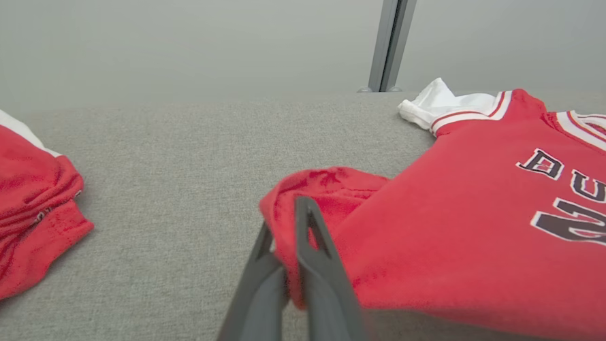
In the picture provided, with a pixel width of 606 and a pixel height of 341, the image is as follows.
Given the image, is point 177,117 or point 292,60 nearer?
point 177,117

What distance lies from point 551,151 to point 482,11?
20.36 inches

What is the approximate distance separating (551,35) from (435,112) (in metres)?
0.598

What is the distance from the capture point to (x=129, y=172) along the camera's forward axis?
0.916ft

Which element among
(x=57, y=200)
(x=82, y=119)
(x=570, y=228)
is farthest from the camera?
(x=82, y=119)

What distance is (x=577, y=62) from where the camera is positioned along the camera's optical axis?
770 mm

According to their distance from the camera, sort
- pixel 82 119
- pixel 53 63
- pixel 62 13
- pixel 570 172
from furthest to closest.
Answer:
pixel 53 63 → pixel 62 13 → pixel 82 119 → pixel 570 172

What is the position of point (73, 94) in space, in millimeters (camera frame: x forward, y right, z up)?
(660, -453, 151)

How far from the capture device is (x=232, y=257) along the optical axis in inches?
8.34

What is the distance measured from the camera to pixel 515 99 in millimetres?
370

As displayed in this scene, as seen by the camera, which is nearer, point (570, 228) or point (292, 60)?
point (570, 228)

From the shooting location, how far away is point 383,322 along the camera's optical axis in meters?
0.181

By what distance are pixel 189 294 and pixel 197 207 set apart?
7.1 cm

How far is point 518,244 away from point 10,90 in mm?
844

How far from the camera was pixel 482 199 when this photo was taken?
0.204m

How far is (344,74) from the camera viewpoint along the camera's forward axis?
714 millimetres

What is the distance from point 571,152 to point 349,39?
476 millimetres

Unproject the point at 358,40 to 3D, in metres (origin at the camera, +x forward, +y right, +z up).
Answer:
(0.676, 0.111, 0.258)

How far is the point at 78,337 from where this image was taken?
171 millimetres

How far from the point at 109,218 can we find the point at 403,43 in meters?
0.644

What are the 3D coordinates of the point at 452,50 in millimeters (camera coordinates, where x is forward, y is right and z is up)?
(716, 317, 255)

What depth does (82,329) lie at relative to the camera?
17.4cm
